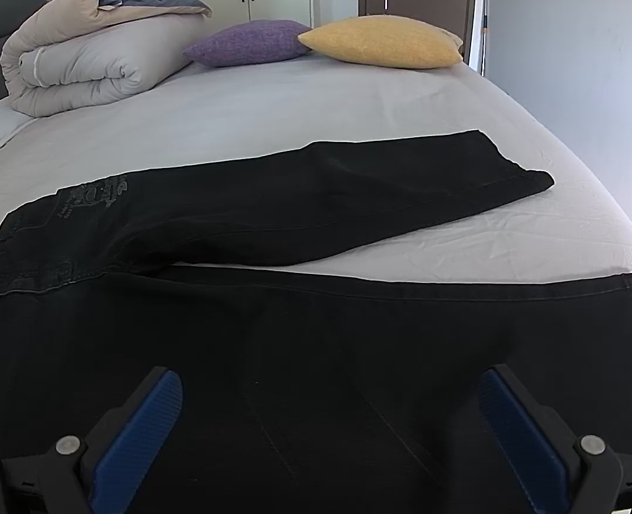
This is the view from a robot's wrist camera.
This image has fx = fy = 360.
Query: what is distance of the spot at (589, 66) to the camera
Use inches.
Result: Roughly 50.7 inches.
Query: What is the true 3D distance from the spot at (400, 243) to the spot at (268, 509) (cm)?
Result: I'd say 25.4 centimeters.
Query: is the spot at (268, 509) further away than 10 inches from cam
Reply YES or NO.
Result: NO.
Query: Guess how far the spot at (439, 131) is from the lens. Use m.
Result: Approximately 0.549 meters.
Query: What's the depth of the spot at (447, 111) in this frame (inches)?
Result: About 24.3 inches.
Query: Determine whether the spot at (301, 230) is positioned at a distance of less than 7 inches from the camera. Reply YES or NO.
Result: NO.
